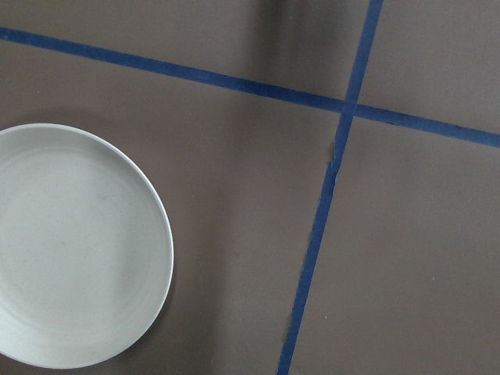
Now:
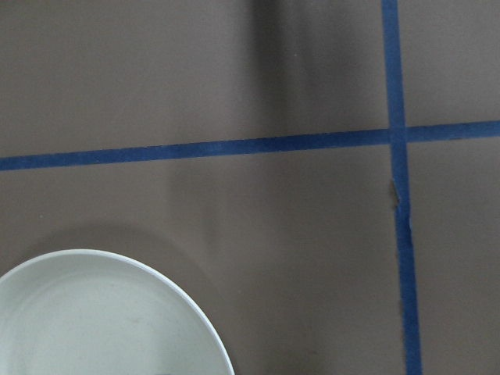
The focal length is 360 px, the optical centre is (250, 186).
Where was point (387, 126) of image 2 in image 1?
[343, 98]
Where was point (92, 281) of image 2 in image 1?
[73, 157]
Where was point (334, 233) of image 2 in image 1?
[278, 171]
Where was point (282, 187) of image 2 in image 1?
[248, 124]
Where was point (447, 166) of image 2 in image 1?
[376, 143]
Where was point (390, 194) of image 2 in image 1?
[328, 152]
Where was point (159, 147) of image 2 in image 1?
[156, 61]
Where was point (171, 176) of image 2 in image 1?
[160, 88]
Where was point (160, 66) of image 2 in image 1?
out of view
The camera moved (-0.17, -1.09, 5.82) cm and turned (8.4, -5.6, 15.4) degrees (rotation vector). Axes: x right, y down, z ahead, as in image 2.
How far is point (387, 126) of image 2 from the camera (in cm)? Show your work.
In image 1: (343, 98)
Lens distortion: small
Without the rotation = (343, 98) rotated by (-8.4, 5.6, -15.4) degrees = (358, 124)
Shift in x = 358 - 387 = -29 px
Pixels from centre = 358 - 250 = 108 px
Depth = (focal length * move right - pixels from centre * move ahead) / shift = (360 * (-0.17) - 108 * 5.82) / (-29) = (-61.2 - 628.56) / (-29) = -689.76 / (-29) = 23.8 cm
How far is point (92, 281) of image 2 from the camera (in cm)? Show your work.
In image 1: (73, 157)
Lens distortion: small
Without the rotation = (73, 157) rotated by (-8.4, 5.6, -15.4) degrees = (119, 251)
Shift in y = 251 - 281 = -30 px
Pixels from centre = 251 - 186 = 65 px
Depth = (focal length * move down - pixels from centre * move ahead) / shift = (360 * (-1.09) - 65 * 5.82) / (-30) = (-392.4 - 378.3) / (-30) = -770.7 / (-30) = 25.7 cm
